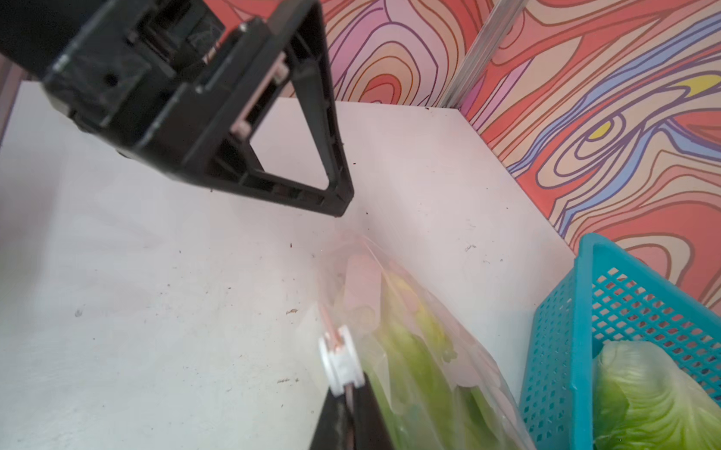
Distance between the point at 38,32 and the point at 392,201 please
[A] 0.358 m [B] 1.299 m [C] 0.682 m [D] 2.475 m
[A] 0.358 m
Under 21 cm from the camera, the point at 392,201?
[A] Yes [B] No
[B] No
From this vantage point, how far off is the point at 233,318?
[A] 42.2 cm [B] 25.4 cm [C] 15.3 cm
[B] 25.4 cm
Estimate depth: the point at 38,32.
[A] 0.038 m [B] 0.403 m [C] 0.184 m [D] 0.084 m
[D] 0.084 m
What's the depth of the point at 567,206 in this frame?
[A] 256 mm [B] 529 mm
[B] 529 mm
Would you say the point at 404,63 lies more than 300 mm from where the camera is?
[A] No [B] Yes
[B] Yes
